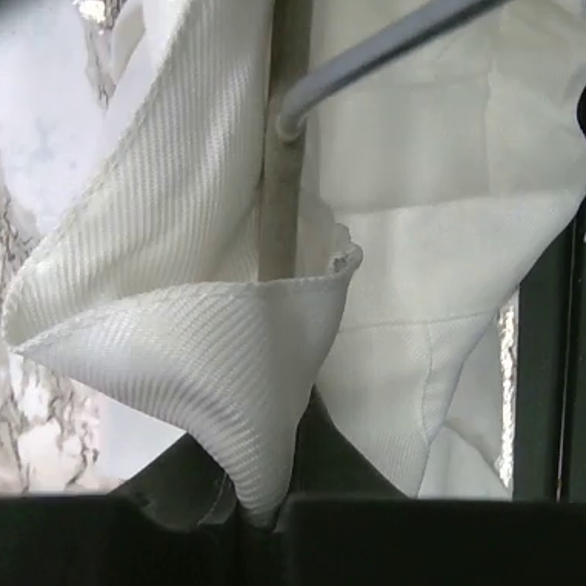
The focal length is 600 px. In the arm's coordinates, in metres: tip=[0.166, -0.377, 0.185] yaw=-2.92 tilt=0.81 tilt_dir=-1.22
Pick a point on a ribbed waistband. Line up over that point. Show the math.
Ribbed waistband: at (211, 337)
Going straight down, the gripper lands at: (338, 325)
Error right in the picture ≈ 0.004 m
Error up in the picture ≈ 0.022 m
Picture right, in the arm's axes = (cos(yaw), sin(yaw)) = (cos(-2.92), sin(-2.92)) = (-0.976, -0.220)
Picture up, in the arm's axes = (-sin(yaw), cos(yaw)) = (0.220, -0.976)
Move = error right · picture right + error up · picture up = 0.004 · (-0.976, -0.220) + 0.022 · (0.220, -0.976) = (0.001, -0.022) m
Target = tip + move = (0.166, -0.377) + (0.001, -0.022) = (0.167, -0.399) m
Distance to move = √(0.001² + (-0.022)²) = 0.022 m
Lined up before moving (within 0.02 m)? 0.022 ≥ 0.02, so no
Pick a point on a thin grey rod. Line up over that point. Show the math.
Thin grey rod: at (426, 20)
Going straight down, the gripper lands at: (338, 325)
Error right in the picture ≈ 0.036 m
Error up in the picture ≈ 0.101 m
Picture right, in the arm's axes = (cos(yaw), sin(yaw)) = (cos(-2.92), sin(-2.92)) = (-0.976, -0.220)
Picture up, in the arm's axes = (-sin(yaw), cos(yaw)) = (0.220, -0.976)
Move = error right · picture right + error up · picture up = 0.036 · (-0.976, -0.220) + 0.101 · (0.220, -0.976) = (-0.013, -0.106) m
Target = tip + move = (0.166, -0.377) + (-0.013, -0.106) = (0.153, -0.483) m
Distance to move = √((-0.013)² + (-0.106)²) = 0.107 m
Lined up before moving (within 0.02 m)? 0.107 ≥ 0.02, so no
